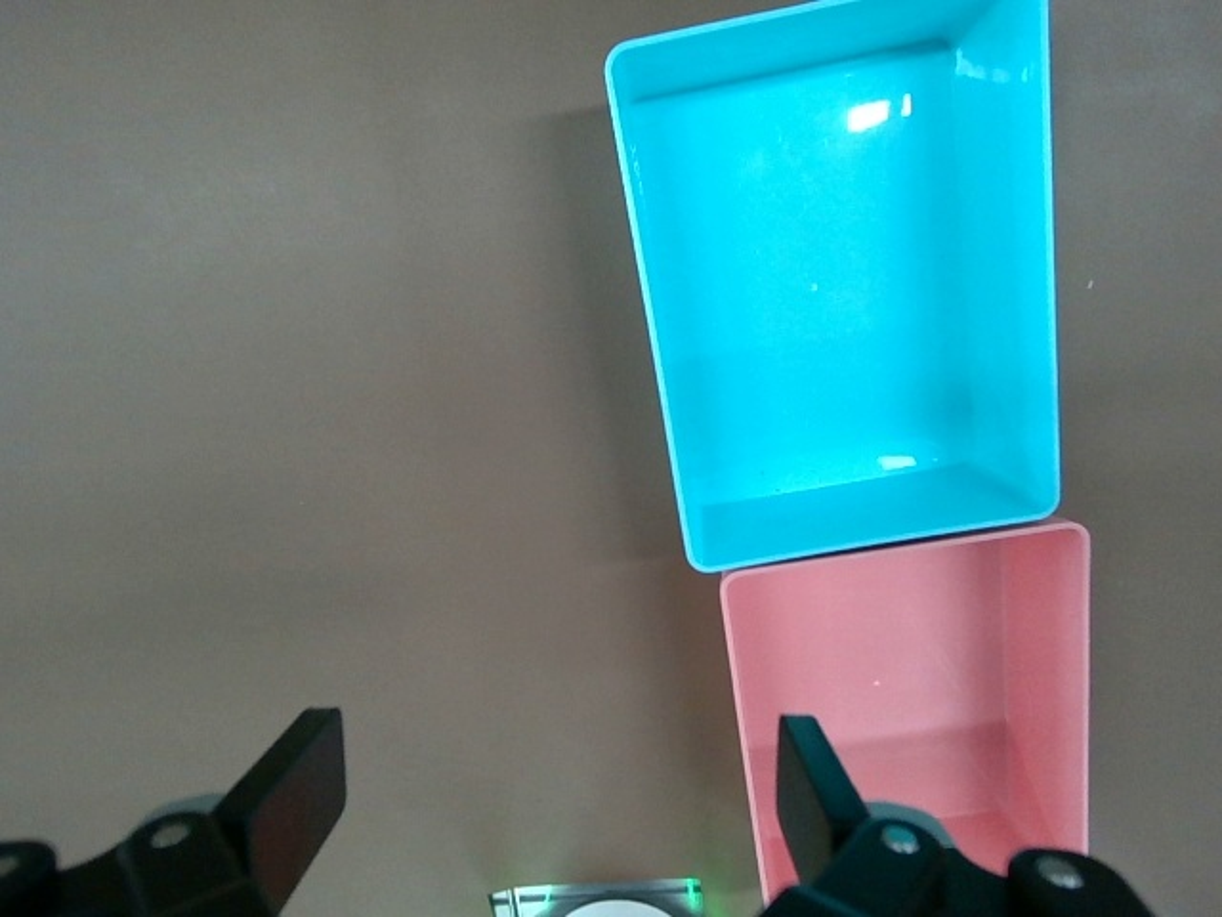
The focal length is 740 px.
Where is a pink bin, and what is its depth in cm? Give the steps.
Position in the image: (936, 654)
Edge pixels: (739, 734), (1087, 686)
Size in pixels = √((1087 - 739)² + (734 - 686)²) = 351 px
Actual size ≈ 26.3 cm
Distance = focal length · actual size / size in pixels = 740 · 26.3 / 351 = 55.4 cm
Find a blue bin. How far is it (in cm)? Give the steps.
Position in the image: (837, 161)
Edge pixels: (646, 306), (1050, 240)
Size in pixels = √((1050 - 646)² + (306 - 240)²) = 409 px
Actual size ≈ 25.7 cm
Distance = focal length · actual size / size in pixels = 740 · 25.7 / 409 = 46.5 cm
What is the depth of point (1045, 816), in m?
0.58
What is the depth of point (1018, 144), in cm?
43.8
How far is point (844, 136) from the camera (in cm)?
50.7
